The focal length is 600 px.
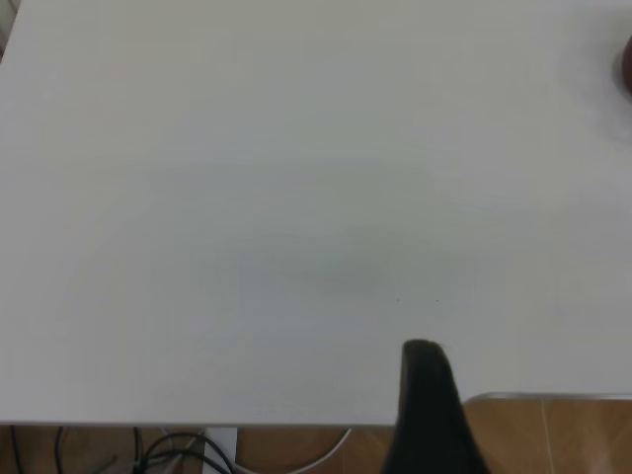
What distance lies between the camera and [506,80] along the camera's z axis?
1.928 feet

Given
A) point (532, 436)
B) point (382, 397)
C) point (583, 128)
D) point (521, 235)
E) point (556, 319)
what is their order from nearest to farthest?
point (382, 397) → point (556, 319) → point (521, 235) → point (583, 128) → point (532, 436)

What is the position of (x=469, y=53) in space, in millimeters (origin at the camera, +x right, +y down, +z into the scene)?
(145, -189, 603)

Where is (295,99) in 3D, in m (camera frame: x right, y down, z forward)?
(-0.026, -0.140, 0.582)

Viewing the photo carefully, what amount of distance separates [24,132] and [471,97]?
1.382 feet

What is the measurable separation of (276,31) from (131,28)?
149mm

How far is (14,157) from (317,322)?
320 mm

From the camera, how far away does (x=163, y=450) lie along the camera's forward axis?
1.16m

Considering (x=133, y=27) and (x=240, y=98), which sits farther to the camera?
(x=133, y=27)

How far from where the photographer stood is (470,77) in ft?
1.93

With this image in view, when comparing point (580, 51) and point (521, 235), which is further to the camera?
point (580, 51)

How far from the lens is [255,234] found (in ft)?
1.71

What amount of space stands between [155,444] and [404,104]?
861 millimetres

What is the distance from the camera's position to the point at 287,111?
1.891 feet

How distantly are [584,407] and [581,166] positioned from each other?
77.6 centimetres

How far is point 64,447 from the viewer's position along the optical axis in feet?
3.89

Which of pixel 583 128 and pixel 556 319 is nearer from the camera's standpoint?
pixel 556 319

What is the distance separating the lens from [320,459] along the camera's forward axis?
1149mm

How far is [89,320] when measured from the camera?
0.49 m

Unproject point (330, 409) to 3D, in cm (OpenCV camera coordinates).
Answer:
(0.6, 12.4, 45.6)

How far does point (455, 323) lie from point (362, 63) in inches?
10.90

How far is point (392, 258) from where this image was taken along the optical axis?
50.8 centimetres

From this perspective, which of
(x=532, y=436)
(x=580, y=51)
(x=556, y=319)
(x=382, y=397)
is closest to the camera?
(x=382, y=397)
